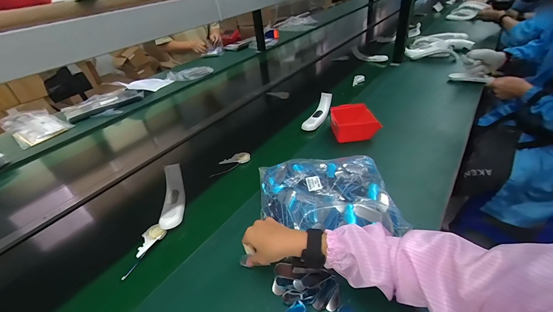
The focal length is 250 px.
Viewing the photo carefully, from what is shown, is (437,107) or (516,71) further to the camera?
(437,107)

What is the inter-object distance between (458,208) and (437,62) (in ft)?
2.180

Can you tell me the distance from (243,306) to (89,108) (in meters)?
1.151

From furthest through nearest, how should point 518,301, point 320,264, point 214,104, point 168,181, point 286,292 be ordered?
point 214,104 → point 168,181 → point 286,292 → point 320,264 → point 518,301

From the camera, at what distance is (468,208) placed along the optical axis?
1.106 metres

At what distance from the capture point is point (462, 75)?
0.946 metres

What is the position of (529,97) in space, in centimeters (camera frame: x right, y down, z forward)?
(83.4, -19.1, 83.7)

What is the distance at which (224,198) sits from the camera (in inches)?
28.64

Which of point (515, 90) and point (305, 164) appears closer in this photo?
point (305, 164)

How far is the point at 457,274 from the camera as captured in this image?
0.301m

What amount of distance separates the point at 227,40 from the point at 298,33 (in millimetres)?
778

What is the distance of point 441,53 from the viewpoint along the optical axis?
113.8 centimetres

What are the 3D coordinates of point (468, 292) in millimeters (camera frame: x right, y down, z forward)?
(217, 154, 288)

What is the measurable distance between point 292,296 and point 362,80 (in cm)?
94.2

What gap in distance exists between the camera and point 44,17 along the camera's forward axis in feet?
0.836

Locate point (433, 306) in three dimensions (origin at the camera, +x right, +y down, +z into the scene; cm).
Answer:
(19.7, 18.8, 31.9)

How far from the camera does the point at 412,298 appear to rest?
0.359 meters

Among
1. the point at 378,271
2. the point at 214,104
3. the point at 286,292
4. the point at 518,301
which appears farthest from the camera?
the point at 214,104

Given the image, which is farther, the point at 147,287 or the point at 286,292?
the point at 147,287

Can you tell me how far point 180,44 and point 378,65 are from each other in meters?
1.236

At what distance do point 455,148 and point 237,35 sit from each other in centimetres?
227.6

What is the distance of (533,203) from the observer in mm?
877

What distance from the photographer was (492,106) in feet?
3.461
